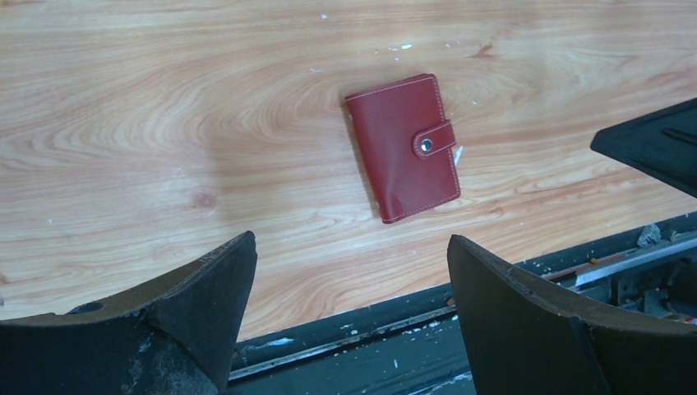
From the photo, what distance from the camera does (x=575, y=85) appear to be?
1.134 ft

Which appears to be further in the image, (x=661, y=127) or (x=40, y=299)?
(x=40, y=299)

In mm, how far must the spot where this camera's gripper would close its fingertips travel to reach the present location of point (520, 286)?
73

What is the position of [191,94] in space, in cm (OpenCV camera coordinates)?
(-11.3, -7.4, 24.4)

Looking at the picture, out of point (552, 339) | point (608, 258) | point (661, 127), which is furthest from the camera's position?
point (608, 258)

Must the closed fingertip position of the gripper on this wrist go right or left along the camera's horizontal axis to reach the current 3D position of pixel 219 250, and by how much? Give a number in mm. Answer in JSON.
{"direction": "left", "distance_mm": 44}

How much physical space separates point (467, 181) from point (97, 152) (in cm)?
28.7

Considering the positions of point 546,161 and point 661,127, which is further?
point 546,161

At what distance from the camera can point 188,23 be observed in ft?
0.78

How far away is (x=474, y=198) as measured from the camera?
32.8cm

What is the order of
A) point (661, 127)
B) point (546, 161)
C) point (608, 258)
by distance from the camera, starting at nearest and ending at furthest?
point (661, 127)
point (546, 161)
point (608, 258)

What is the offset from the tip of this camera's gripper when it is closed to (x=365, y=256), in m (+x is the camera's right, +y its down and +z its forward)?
(0.010, 0.029, 0.153)

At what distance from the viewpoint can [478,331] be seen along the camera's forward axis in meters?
0.11

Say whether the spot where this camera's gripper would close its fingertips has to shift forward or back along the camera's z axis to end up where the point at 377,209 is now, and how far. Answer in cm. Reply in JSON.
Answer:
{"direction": "forward", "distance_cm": 15.0}

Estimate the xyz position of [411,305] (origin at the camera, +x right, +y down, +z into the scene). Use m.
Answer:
(0.052, 0.096, 0.327)

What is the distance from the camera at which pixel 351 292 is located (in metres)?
0.30

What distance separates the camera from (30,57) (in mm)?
214

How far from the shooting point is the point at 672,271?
41.5cm

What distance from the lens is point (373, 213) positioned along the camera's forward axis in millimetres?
299

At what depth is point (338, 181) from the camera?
28.5 cm

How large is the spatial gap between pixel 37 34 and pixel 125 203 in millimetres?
112

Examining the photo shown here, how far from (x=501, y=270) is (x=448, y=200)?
197mm

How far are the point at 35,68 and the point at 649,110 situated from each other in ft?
1.78

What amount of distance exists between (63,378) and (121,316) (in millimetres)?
14

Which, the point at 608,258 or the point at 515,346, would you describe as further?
the point at 608,258

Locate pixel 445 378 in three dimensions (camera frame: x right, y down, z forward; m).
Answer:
(0.088, 0.173, 0.345)

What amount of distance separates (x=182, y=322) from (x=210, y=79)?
206 millimetres
